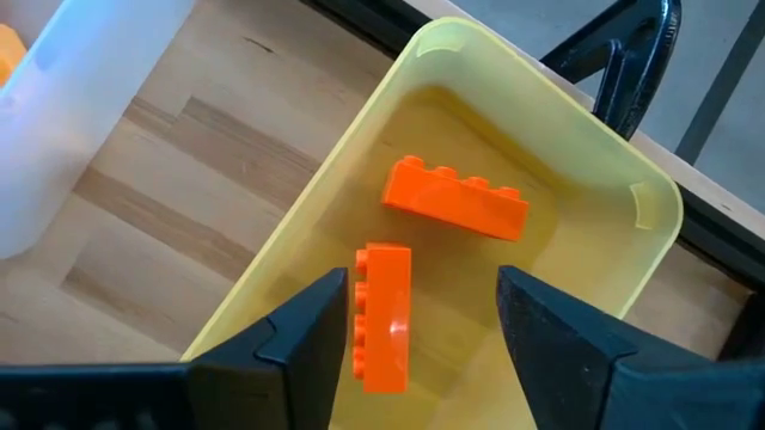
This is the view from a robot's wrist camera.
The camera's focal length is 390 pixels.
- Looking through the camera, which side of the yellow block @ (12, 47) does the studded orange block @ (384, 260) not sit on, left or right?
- left
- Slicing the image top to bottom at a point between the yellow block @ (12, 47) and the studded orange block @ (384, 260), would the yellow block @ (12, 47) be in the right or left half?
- left
